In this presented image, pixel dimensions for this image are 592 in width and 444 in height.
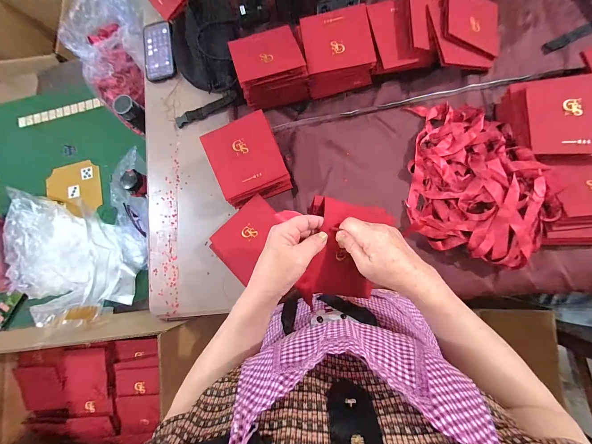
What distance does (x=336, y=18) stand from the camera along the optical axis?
0.552 m

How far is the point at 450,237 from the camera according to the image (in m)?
0.514

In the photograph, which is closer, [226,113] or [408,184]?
[408,184]

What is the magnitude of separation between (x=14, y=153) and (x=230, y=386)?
4.474 feet

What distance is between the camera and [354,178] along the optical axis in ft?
1.885

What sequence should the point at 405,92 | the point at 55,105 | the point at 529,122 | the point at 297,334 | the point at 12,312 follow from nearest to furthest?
the point at 297,334 → the point at 529,122 → the point at 405,92 → the point at 12,312 → the point at 55,105

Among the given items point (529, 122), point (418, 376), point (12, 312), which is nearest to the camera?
point (418, 376)

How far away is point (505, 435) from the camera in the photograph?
202mm

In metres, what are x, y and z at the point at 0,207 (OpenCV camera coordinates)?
(-1.153, -0.057, 0.999)

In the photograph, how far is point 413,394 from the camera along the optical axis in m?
0.211

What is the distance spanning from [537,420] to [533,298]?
786mm

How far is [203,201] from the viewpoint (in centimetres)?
60.7

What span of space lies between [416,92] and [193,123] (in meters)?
0.531

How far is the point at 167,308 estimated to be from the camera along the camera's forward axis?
1.924ft

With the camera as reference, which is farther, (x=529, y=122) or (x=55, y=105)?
(x=55, y=105)

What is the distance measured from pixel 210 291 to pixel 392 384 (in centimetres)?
46.9

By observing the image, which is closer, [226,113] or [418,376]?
[418,376]

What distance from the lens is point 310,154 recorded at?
58.3 centimetres

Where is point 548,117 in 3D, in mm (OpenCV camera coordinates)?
(459, -191, 466)

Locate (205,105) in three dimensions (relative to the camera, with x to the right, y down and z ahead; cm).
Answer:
(-22.2, -28.5, 62.7)

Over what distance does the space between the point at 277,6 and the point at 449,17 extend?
38.3 centimetres

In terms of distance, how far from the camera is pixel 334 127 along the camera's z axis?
0.589 m

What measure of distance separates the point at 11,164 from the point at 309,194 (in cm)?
124.6
